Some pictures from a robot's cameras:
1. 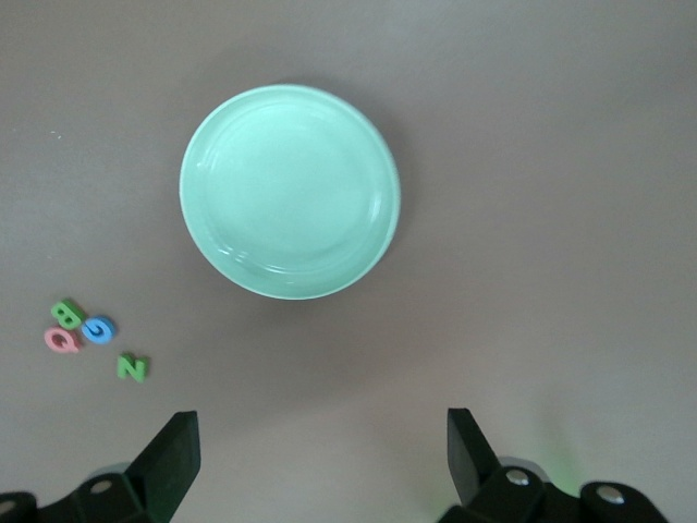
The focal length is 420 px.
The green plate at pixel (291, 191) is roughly 0.199m across.
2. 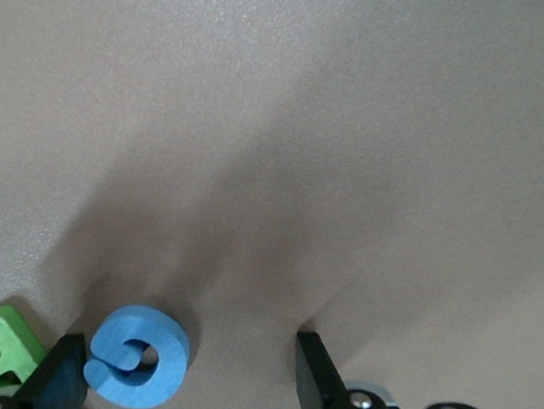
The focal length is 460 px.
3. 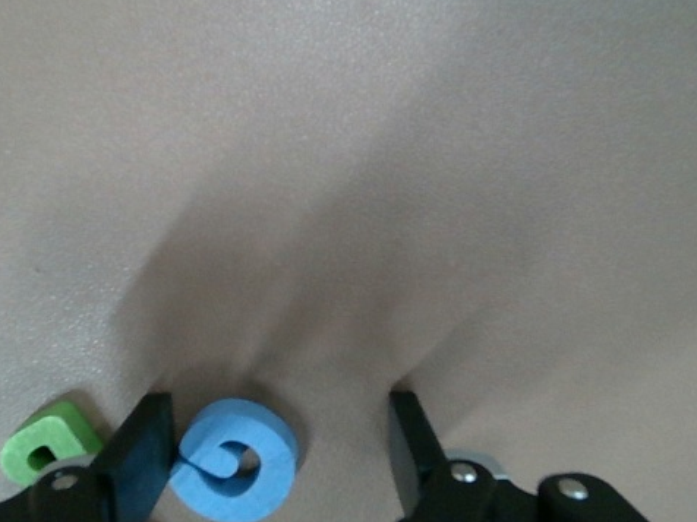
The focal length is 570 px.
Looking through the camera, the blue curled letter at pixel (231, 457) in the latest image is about 0.144m away.
